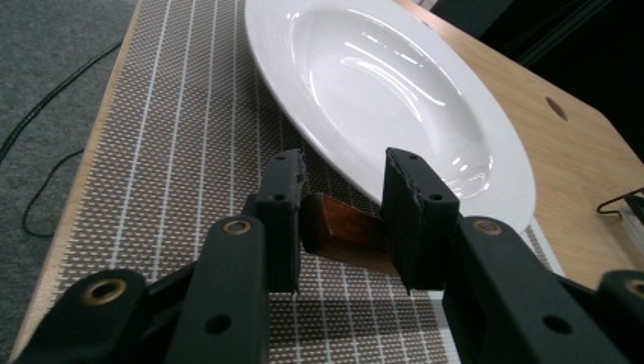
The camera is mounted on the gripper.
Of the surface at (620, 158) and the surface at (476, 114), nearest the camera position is the surface at (476, 114).
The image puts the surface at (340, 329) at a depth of 5.2 in.
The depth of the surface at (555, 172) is 13.8 in.
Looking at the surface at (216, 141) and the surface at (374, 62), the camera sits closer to the surface at (216, 141).
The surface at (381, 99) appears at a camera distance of 9.1 in.
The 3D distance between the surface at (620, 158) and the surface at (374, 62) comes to 20.9 in.
